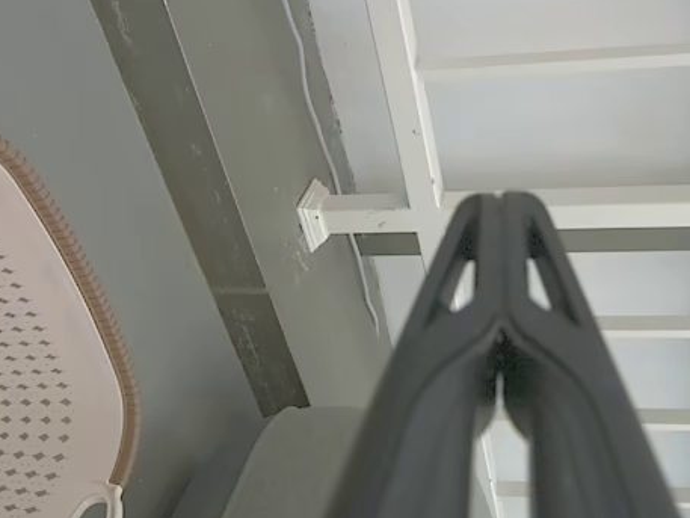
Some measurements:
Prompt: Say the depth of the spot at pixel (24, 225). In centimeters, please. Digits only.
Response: 49.9

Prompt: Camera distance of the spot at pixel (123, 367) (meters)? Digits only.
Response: 0.563

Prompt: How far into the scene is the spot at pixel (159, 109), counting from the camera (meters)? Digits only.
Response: 0.790

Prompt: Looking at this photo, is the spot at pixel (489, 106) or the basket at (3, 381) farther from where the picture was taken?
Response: spot at pixel (489, 106)

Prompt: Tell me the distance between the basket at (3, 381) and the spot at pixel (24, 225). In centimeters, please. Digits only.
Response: 13.9

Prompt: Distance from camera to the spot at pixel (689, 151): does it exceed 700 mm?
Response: Yes.

